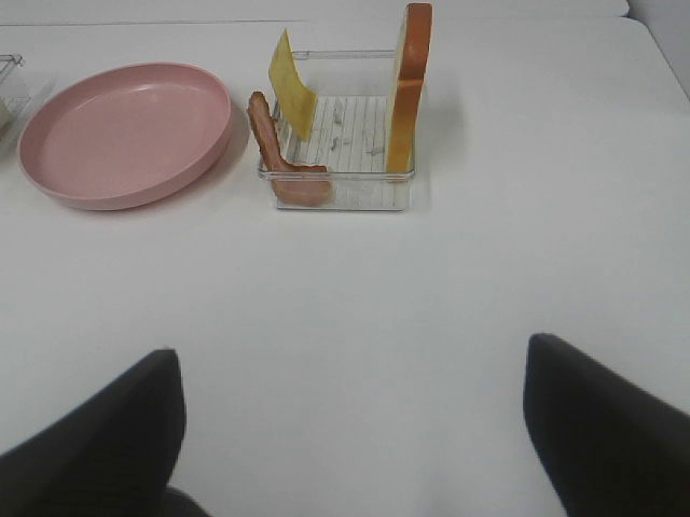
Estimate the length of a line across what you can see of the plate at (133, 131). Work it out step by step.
Physical span ≈ 19.9 cm
Edges: (22, 166), (231, 109)
Span in pixels = √((231 - 22)² + (166 - 109)²) = 217 px
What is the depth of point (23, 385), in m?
0.39
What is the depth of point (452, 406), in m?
0.36
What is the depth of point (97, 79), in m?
0.59
